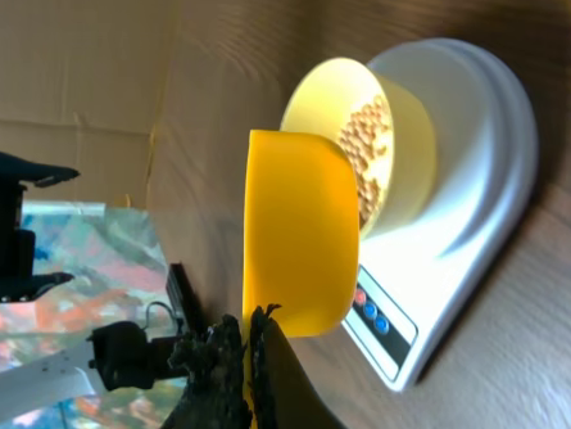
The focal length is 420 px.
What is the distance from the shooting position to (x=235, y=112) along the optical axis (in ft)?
1.910

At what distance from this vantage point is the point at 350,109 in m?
0.296

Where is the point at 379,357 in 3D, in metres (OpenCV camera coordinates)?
(0.066, 0.103, 0.313)

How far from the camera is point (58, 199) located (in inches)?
38.67

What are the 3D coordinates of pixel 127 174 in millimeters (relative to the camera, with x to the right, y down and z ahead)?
(-406, -104, 1029)

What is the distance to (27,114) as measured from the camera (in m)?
0.851

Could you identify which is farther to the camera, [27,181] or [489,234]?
[27,181]

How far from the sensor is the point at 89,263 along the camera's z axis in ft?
3.662

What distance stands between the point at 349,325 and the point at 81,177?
86.4cm

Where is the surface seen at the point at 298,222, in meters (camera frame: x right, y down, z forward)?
(0.003, 0.002, 0.117)

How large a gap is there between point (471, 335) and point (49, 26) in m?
0.913

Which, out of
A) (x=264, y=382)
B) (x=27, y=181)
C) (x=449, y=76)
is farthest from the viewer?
(x=27, y=181)

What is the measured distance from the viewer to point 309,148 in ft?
0.406

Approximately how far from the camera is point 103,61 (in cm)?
86.7

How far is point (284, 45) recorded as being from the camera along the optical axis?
471 millimetres

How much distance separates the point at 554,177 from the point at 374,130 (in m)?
0.100

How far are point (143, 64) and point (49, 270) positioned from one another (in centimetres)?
61.0

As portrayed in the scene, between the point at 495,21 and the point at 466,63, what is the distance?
0.050m

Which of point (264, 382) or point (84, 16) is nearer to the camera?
point (264, 382)

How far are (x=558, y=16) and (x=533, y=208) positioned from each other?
10.1 cm

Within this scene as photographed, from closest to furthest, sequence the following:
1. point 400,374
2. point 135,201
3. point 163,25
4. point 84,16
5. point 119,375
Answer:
1. point 400,374
2. point 119,375
3. point 84,16
4. point 163,25
5. point 135,201

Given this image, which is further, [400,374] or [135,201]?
[135,201]

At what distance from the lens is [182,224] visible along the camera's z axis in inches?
30.57
